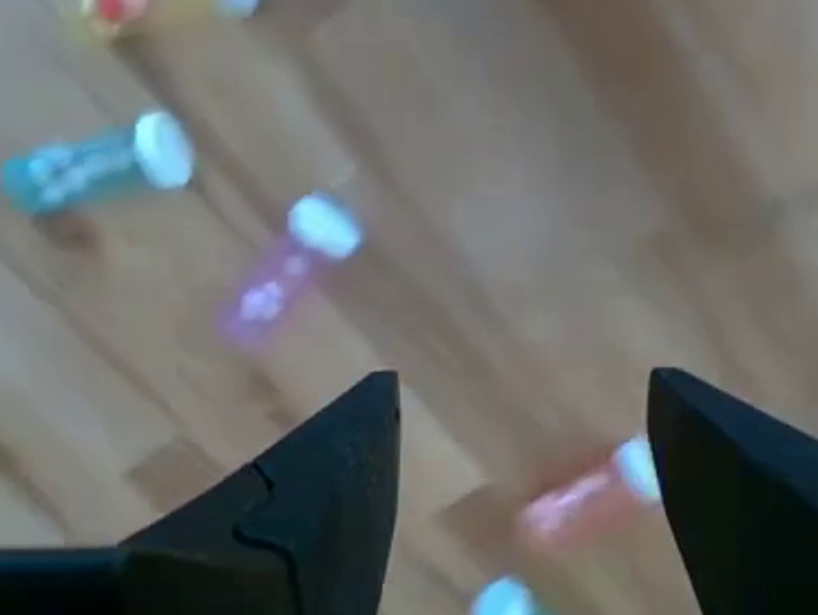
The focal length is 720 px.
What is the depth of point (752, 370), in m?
0.312
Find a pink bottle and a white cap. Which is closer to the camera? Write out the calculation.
Pink bottle: pixel (613, 492), depth ~ 33.5 cm
White cap: pixel (160, 140), depth ~ 25.6 cm
Comparison: 25.6 < 33.5
Closer: white cap
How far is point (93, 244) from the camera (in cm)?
28.0
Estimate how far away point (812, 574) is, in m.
0.066
